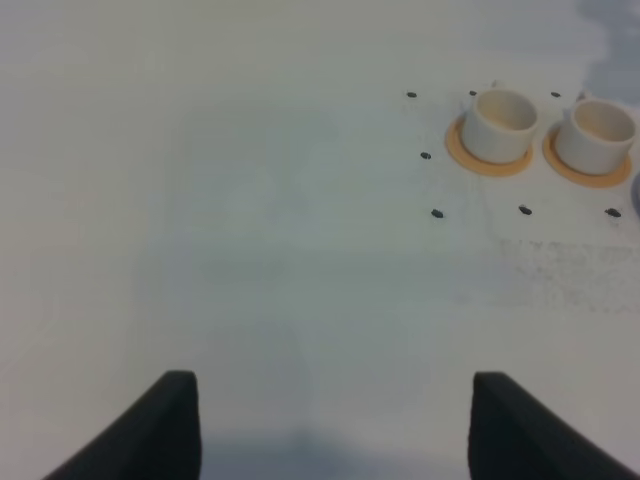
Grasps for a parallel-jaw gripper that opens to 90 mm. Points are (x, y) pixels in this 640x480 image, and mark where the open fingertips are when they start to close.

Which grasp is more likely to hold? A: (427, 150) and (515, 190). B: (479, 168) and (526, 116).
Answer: B

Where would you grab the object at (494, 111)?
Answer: [[449, 122], [542, 152]]

